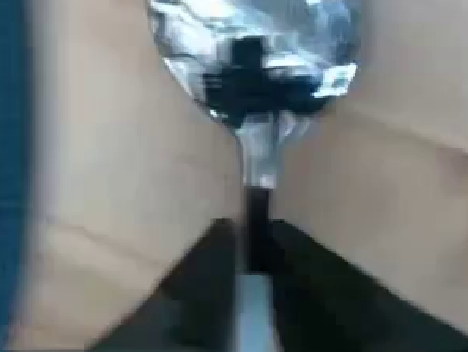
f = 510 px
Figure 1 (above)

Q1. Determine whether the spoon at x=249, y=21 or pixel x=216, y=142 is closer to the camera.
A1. That's the spoon at x=249, y=21.

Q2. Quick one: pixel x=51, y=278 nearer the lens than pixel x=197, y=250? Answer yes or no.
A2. no

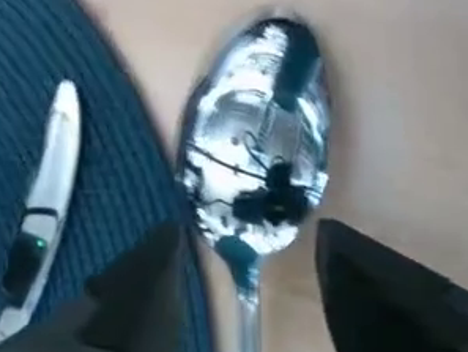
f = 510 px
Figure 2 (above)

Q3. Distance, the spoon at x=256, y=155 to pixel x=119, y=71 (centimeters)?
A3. Roughly 6.4 cm in a straight line.

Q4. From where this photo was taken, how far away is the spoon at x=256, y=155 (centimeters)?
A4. The spoon at x=256, y=155 sits about 12.0 cm away.

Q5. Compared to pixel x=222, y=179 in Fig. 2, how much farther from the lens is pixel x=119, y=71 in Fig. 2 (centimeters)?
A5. It's 3.6 cm farther away.

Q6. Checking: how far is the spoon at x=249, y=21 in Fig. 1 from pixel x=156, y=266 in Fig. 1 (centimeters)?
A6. Around 6.0 cm.

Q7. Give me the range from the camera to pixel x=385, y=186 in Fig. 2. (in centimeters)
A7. Roughly 12.9 cm.

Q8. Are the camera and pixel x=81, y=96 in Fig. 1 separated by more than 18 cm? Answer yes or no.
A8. no

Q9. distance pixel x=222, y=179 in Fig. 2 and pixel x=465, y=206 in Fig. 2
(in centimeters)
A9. It's about 5.6 cm.

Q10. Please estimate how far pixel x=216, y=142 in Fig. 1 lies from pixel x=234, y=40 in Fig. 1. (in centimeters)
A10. Looks like 2.7 cm.

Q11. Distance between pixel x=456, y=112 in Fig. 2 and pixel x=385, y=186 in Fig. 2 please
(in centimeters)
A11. Roughly 2.4 cm.

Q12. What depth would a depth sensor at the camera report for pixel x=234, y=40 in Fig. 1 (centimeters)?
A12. 9.0 cm from the camera.

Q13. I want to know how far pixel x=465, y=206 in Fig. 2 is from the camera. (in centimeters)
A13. Its depth is about 12.1 cm.

